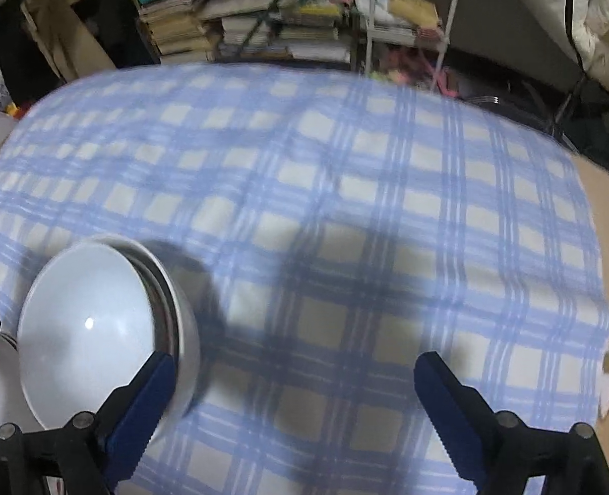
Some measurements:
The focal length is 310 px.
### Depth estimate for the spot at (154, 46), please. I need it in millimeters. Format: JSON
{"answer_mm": 817}

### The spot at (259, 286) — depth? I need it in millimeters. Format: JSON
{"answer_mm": 199}

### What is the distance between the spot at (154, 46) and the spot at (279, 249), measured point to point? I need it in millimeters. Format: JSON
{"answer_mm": 1052}

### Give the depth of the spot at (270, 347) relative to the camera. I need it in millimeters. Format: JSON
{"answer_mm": 183}

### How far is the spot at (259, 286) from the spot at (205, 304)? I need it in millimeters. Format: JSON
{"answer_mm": 38}

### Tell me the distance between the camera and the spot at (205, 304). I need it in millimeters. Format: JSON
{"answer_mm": 197}

